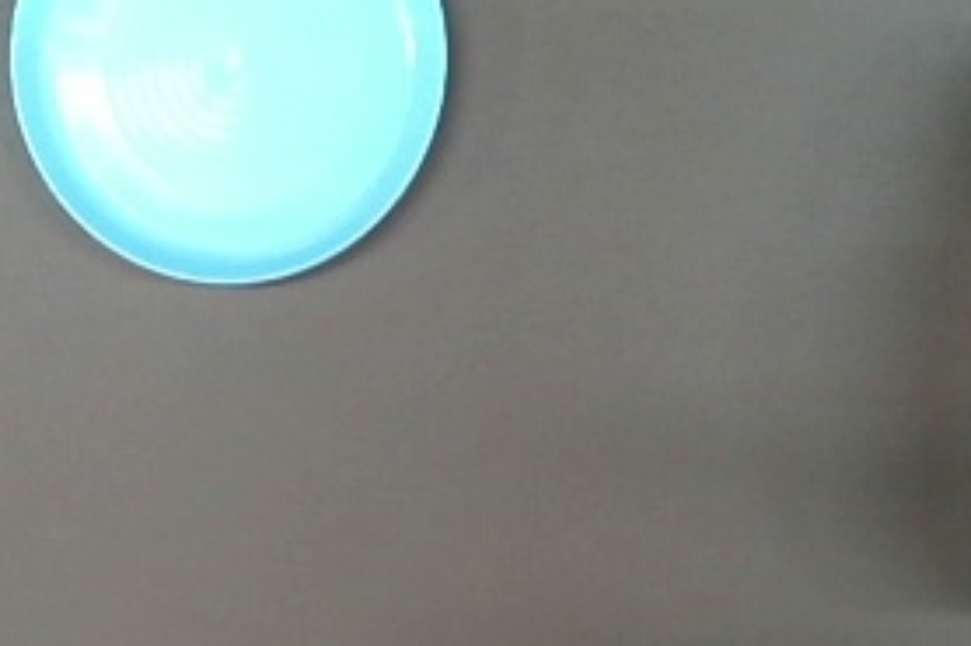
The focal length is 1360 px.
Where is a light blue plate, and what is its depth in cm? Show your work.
Position in the image: (228, 54)
Opposite edges: (12, 57), (445, 57)
Span in pixels = 445 - 12 = 433 px
Real span: about 18.6 cm
Depth = focal length * real span / span in pixels = 1360 * 18.6 / 433 = 58.4 cm
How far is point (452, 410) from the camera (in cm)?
61.5
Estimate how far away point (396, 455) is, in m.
0.621
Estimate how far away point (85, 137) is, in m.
0.593
